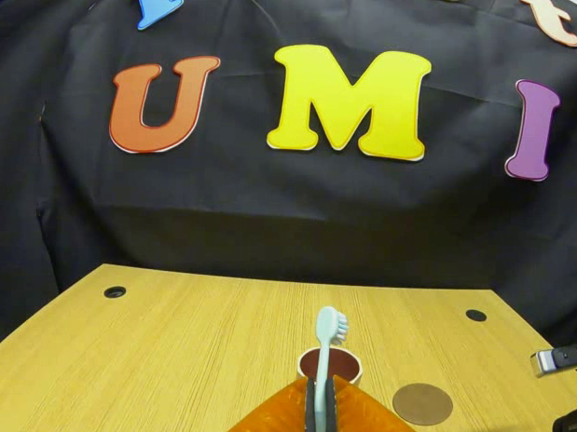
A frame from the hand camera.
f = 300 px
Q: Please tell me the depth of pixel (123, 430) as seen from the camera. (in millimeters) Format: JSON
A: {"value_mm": 218}
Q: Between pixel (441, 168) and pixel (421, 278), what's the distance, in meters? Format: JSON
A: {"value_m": 0.310}
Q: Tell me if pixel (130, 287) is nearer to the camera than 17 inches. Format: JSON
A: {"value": false}
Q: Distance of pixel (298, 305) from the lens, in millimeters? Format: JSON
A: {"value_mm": 564}
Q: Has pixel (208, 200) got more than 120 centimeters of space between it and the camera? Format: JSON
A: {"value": false}
